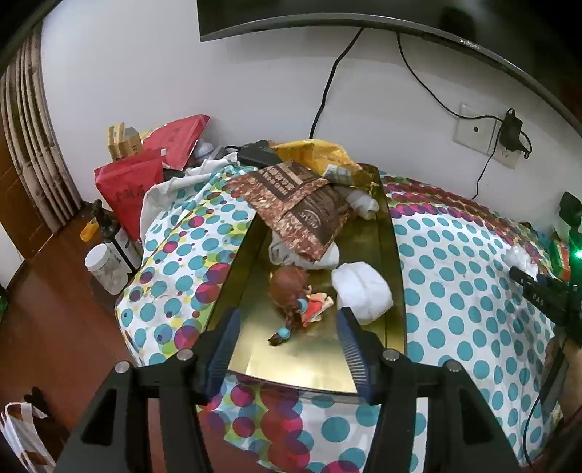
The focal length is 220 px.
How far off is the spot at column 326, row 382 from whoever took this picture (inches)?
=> 6.8
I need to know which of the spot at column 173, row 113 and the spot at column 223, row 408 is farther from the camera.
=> spot at column 173, row 113
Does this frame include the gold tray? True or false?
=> True
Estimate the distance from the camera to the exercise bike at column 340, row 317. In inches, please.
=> Not in the image
